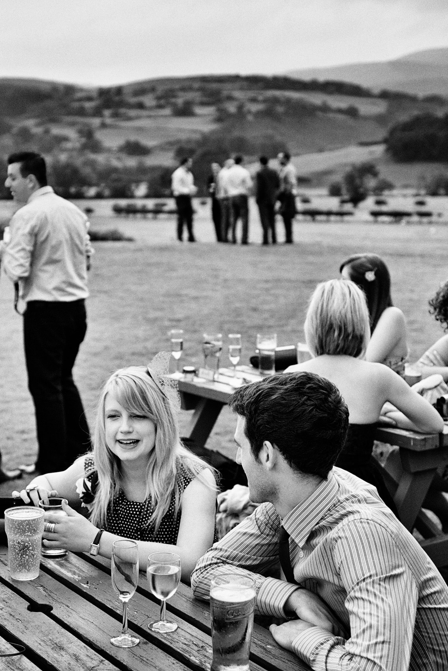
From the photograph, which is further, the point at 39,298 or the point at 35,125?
the point at 35,125

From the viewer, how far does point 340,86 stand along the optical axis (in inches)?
1260

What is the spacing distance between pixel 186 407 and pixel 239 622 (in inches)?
113

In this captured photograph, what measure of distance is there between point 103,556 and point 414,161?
28791 mm

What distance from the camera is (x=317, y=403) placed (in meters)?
1.76

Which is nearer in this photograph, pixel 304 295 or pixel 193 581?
pixel 193 581

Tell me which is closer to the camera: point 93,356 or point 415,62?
point 93,356

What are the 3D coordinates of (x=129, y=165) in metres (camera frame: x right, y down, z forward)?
(-3.22, -5.80, 29.59)

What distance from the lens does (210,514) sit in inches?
90.4

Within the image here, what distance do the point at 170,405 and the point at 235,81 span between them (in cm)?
3002

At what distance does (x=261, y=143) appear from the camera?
32173 mm

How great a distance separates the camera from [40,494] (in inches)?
86.4

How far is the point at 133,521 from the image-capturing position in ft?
7.69

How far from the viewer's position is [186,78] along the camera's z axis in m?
30.4

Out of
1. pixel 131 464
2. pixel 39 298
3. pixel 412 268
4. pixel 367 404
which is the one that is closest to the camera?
pixel 131 464

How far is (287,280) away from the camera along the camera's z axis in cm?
1355

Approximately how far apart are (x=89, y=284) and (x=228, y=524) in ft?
36.6

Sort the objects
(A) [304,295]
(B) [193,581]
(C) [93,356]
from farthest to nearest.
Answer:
1. (A) [304,295]
2. (C) [93,356]
3. (B) [193,581]

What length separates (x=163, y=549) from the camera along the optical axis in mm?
2187

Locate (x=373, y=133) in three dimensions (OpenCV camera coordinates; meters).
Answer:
(5.66, -7.66, 33.00)

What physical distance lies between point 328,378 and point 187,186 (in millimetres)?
12805

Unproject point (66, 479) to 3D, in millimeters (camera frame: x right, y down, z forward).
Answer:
(-453, 414, 2512)

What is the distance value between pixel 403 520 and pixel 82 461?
4.91 ft
